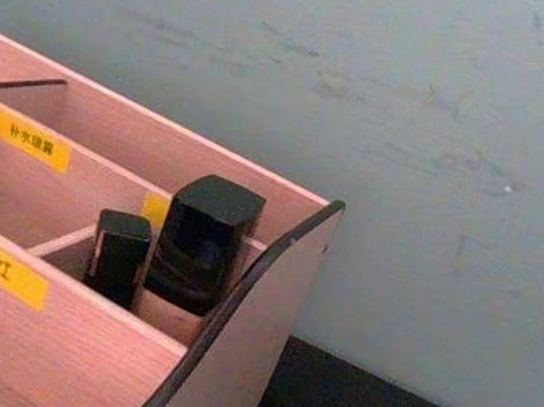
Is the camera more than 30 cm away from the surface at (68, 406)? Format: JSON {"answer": false}
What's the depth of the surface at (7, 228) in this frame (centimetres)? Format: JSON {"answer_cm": 31.7}
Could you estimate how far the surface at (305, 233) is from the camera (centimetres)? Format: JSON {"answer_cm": 25.5}
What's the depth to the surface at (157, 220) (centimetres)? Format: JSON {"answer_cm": 27.7}
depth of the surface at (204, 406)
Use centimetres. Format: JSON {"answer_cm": 23.9}
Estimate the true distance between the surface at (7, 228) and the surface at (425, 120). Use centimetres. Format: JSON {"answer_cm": 24.0}
